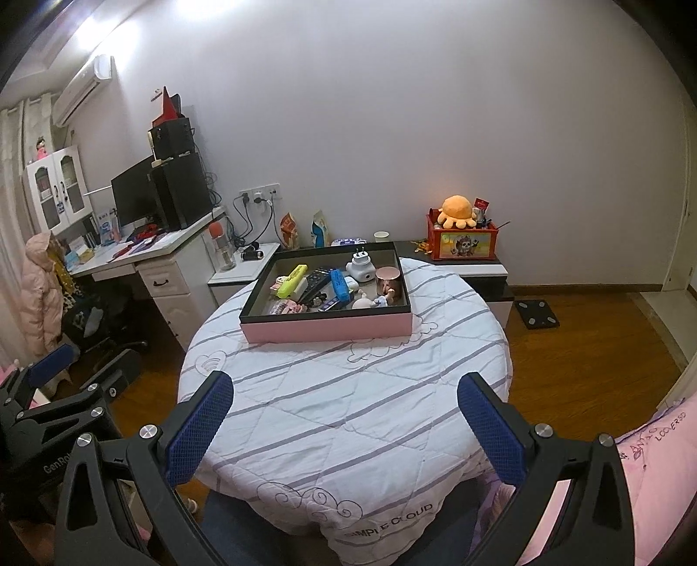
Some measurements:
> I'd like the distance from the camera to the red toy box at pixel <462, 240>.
114.7 centimetres.
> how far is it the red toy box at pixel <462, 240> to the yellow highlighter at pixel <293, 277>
94.2 centimetres.
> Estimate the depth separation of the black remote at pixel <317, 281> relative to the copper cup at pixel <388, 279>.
9.0 centimetres.
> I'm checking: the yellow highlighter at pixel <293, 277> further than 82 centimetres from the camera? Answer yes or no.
No.
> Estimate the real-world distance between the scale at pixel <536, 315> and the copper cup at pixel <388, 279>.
141.6 centimetres.
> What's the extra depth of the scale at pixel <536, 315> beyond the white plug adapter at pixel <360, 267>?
80.0 centimetres.
